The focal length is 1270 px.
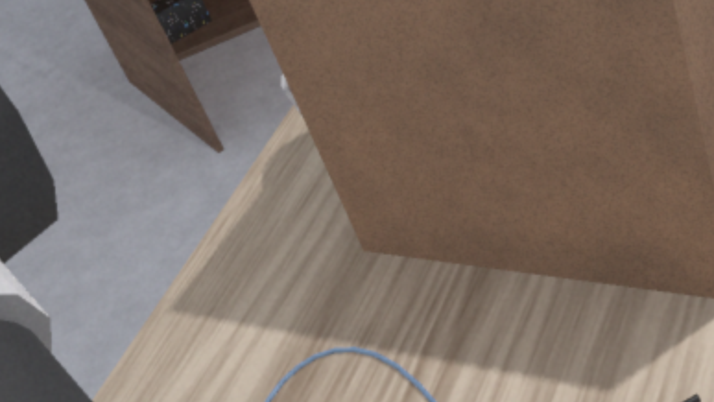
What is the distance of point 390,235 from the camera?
32.74 inches

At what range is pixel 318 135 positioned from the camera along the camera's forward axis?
0.80 metres

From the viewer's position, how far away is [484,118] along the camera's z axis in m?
0.71

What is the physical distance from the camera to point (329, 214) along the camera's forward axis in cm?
90.3

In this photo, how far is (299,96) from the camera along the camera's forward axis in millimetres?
777

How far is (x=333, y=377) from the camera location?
77.9cm
